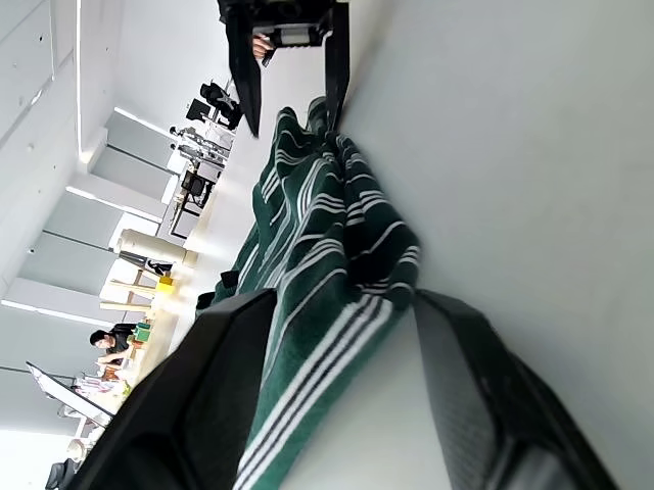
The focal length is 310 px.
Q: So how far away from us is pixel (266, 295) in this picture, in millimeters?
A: 92 mm
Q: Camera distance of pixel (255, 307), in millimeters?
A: 85 mm
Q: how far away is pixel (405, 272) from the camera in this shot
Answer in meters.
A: 0.103 m
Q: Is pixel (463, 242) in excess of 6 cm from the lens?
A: Yes
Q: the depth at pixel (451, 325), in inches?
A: 2.7 in
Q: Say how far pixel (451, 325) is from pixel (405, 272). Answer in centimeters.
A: 3.6 cm
